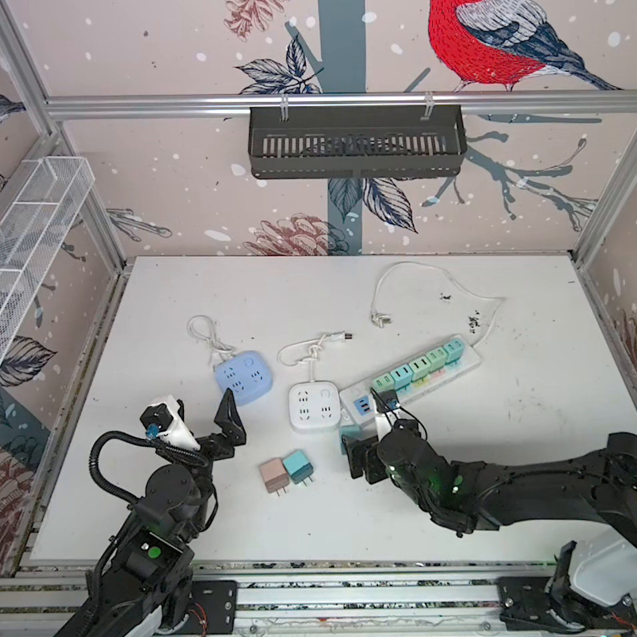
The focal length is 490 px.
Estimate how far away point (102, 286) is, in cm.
123.3
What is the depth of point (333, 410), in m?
0.938
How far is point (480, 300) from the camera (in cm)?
114.2
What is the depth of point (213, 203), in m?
1.148
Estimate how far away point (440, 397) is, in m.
0.979
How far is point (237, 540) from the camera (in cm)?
85.1
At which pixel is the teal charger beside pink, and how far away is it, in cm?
(299, 468), 86.8 cm
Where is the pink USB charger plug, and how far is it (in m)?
(274, 472), 0.870 m
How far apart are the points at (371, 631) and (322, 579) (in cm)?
10.1
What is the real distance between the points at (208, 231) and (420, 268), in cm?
54.0
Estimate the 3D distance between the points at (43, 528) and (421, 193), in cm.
100.6
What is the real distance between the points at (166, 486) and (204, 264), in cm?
70.5
